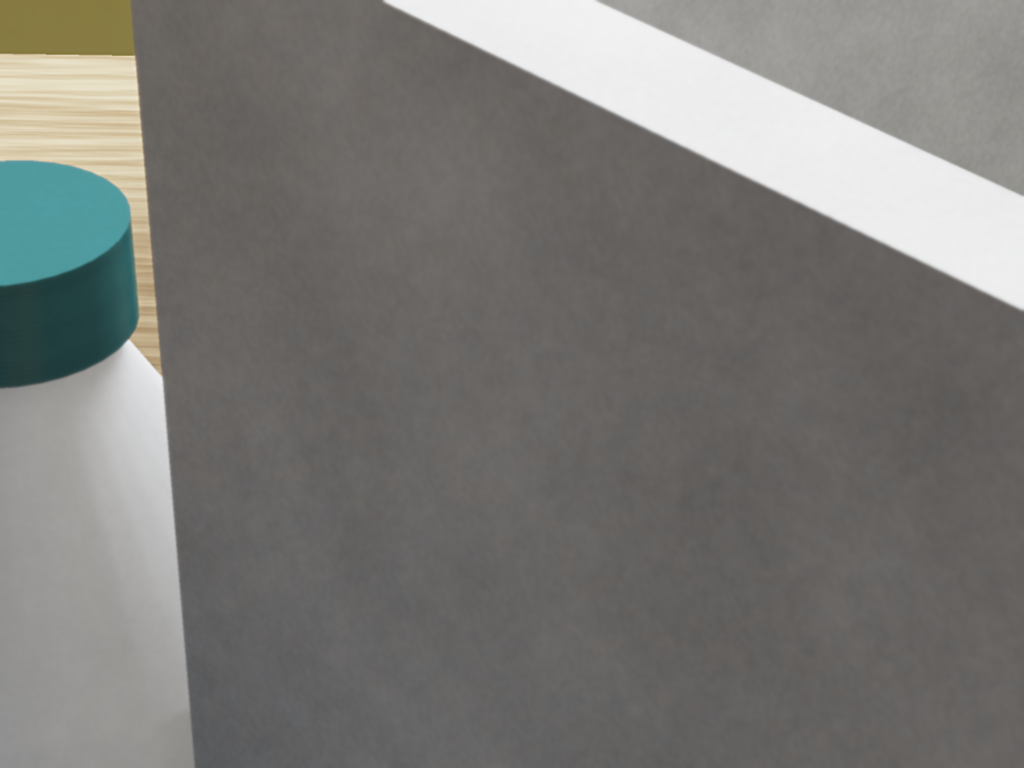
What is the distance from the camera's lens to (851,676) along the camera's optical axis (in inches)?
13.17

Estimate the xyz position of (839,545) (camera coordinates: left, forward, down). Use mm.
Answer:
(-28, 329, 14)

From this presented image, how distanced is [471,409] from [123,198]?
89 millimetres

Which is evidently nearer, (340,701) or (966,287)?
(966,287)

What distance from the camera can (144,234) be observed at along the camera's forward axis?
2.546 feet

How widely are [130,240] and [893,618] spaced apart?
138 millimetres

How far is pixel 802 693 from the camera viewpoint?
0.341m

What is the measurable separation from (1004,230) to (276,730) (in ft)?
0.435

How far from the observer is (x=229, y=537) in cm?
40.9

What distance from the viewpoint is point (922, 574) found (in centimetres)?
32.2

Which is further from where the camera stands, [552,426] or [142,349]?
[142,349]

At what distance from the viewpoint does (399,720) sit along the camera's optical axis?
0.396 meters

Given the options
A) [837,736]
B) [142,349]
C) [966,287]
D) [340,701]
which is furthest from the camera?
[142,349]

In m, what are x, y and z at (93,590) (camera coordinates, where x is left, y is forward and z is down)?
(0.047, 0.437, 0.023)

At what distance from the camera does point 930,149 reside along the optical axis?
458 mm

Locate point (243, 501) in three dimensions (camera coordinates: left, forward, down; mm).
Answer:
(28, 404, 12)

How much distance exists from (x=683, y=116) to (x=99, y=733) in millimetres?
137

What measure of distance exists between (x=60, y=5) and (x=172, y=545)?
156.0 cm

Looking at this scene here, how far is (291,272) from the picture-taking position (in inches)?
14.98

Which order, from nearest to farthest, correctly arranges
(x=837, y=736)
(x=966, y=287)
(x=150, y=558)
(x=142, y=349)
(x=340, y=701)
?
1. (x=966, y=287)
2. (x=837, y=736)
3. (x=340, y=701)
4. (x=150, y=558)
5. (x=142, y=349)

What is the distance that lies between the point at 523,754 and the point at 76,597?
76 millimetres

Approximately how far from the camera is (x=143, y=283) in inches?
29.88

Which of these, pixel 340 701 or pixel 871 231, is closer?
pixel 871 231
